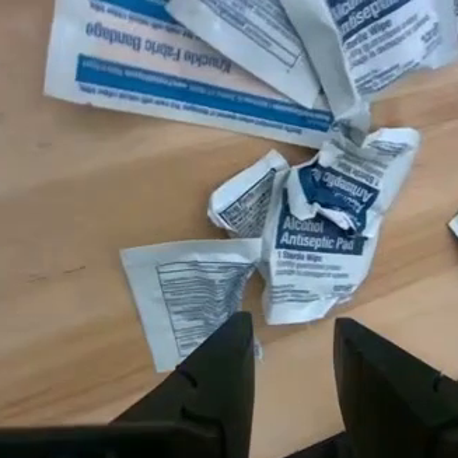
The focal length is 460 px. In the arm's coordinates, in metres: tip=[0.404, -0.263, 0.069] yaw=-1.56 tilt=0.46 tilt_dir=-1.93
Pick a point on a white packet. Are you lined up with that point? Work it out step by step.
White packet: at (181, 293)
Where the gripper would land: (230, 255)
Offset right in the picture ~ -0.016 m
Offset up in the picture ~ -0.012 m
Picture right, in the arm's axes = (cos(yaw), sin(yaw)) = (cos(-1.56), sin(-1.56)) = (0.011, -1.000)
Picture up, in the arm's axes = (-sin(yaw), cos(yaw)) = (1.000, 0.011)
Move = offset right * picture right + offset up * picture up = -0.016 * (0.011, -1.000) + (-0.012) * (1.000, 0.011) = (-0.012, 0.016) m
New position = tip + move = (0.404, -0.263) + (-0.012, 0.016) = (0.392, -0.247) m
Distance to move = sqrt((-0.012)**2 + 0.016**2) = 0.02000 m
Lined up (within 0.02 m)? 0.02000 >= 0.02, so no
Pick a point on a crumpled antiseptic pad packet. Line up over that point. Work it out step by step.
Crumpled antiseptic pad packet: at (331, 226)
Where the gripper would land: (230, 255)
Offset right in the picture ~ 0.037 m
Offset up in the picture ~ 0.004 m
Picture right, in the arm's axes = (cos(yaw), sin(yaw)) = (cos(-1.56), sin(-1.56)) = (0.011, -1.000)
Picture up, in the arm's axes = (-sin(yaw), cos(yaw)) = (1.000, 0.011)
Move = offset right * picture right + offset up * picture up = 0.037 * (0.011, -1.000) + 0.004 * (1.000, 0.011) = (0.004, -0.037) m
New position = tip + move = (0.404, -0.263) + (0.004, -0.037) = (0.408, -0.300) m
Distance to move = sqrt(0.004**2 + (-0.037)**2) = 0.037 m
Lined up to begin with (within 0.02 m)? 0.037 >= 0.02, so no
